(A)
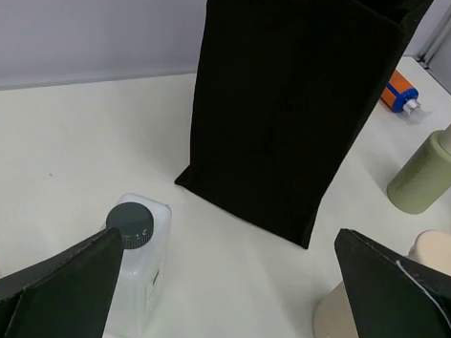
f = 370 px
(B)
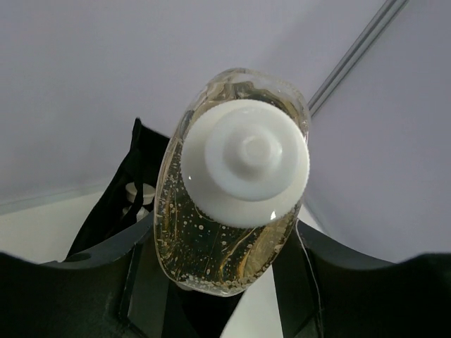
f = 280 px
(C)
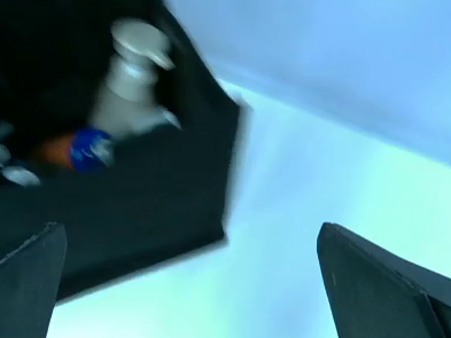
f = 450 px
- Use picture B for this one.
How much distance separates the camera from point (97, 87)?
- It's 42.0 cm away.
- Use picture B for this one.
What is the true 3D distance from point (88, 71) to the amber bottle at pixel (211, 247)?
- I'd say 40.0 cm.
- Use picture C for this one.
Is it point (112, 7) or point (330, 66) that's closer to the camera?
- Point (112, 7) is closer to the camera.
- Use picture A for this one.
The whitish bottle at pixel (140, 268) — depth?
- Approximately 28.7 cm.
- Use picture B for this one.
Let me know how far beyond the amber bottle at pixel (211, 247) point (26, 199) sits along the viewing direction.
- Point (26, 199) is farther by 44.4 cm.
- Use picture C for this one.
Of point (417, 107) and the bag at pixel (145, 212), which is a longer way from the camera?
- Point (417, 107) is more distant.
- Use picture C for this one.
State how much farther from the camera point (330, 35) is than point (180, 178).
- Something like 18.5 cm.
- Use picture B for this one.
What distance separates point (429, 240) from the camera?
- I'd estimate 64.3 cm.
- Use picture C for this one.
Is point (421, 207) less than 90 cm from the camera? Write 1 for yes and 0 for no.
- 1
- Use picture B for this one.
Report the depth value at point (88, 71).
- Somewhere near 39.3 cm.
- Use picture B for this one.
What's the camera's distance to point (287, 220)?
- Roughly 9.1 cm.
